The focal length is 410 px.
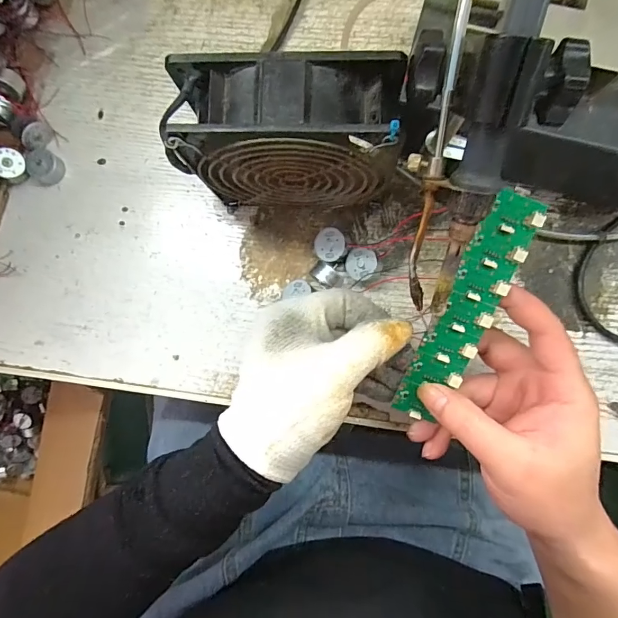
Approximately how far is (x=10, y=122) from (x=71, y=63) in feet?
0.22

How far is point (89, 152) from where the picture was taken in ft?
1.08

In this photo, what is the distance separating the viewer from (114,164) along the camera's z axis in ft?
1.08

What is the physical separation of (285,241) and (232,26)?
0.18 metres

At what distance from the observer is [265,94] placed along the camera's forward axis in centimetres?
20.0

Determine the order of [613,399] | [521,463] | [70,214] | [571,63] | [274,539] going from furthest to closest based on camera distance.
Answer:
1. [274,539]
2. [70,214]
3. [613,399]
4. [521,463]
5. [571,63]

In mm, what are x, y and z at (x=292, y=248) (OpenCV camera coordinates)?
(-13, -46, 316)

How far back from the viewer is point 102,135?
33.0cm

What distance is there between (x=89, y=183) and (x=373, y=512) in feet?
1.23

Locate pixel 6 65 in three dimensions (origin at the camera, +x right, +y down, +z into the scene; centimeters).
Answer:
(-23.3, -18.8, 31.9)

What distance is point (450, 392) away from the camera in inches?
9.28

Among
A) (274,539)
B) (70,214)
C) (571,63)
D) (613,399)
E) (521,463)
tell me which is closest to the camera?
(571,63)

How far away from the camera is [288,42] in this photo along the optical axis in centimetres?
32.5

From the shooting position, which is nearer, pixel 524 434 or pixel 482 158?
pixel 482 158

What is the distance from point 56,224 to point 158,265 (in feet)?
0.29

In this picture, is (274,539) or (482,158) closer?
(482,158)

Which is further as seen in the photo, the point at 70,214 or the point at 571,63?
the point at 70,214

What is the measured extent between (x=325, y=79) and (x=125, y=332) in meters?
0.23

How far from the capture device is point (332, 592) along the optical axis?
349 mm

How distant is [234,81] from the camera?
0.21 meters

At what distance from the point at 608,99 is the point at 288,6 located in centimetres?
23.6

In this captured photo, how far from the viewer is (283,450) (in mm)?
215

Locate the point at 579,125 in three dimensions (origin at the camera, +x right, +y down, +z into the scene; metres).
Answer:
(0.156, -0.106, 0.238)
